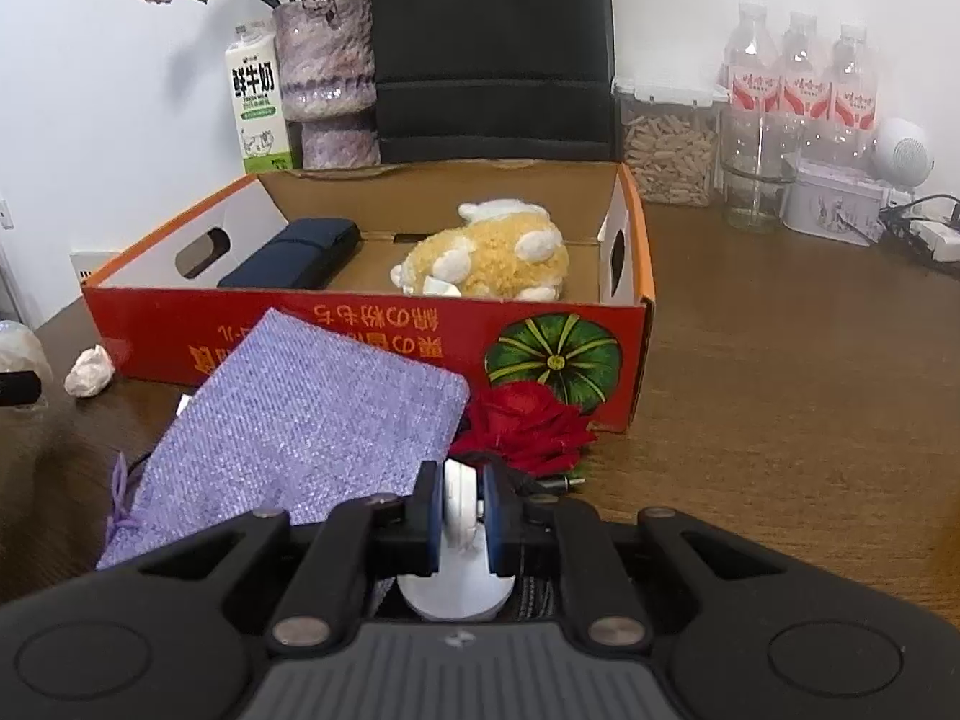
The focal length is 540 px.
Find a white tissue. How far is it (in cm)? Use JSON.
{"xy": [90, 375], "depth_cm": 29.4}
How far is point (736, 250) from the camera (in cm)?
41.6
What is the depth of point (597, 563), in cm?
7.2
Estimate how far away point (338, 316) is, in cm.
23.8
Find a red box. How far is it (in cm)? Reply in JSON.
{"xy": [166, 323], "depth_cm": 27.0}
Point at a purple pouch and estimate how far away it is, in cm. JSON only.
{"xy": [310, 417], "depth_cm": 19.6}
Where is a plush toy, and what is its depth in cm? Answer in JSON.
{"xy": [506, 251], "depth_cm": 31.2}
